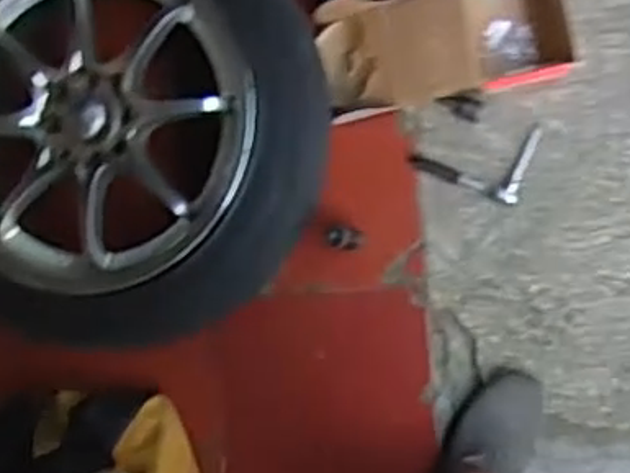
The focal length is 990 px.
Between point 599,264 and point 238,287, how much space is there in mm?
489

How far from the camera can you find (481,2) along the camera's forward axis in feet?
4.486

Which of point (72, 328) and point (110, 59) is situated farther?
point (72, 328)

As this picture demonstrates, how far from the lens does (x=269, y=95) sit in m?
1.216

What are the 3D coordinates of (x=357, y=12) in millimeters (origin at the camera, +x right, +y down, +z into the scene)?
(54, -296, 1327)

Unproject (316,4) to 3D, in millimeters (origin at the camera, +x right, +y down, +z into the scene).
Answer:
(1, -319, 1375)

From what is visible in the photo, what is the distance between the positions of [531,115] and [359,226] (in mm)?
273

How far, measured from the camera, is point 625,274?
1364 mm

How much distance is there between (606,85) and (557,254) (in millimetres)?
237

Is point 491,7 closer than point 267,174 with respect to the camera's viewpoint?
No

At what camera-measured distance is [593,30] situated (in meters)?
1.389

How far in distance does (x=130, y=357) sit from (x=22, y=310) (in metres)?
0.194

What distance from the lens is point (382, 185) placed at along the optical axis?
1370 mm

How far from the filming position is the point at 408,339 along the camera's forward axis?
1.386 metres

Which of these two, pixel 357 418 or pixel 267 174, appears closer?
pixel 267 174

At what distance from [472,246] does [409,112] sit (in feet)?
0.664

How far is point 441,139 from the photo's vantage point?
53.75 inches

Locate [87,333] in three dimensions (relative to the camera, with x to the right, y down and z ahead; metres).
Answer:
(-0.340, 0.144, 1.449)

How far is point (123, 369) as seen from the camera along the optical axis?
1.456 m

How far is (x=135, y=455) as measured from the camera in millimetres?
1347

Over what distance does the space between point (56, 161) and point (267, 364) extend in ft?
1.338
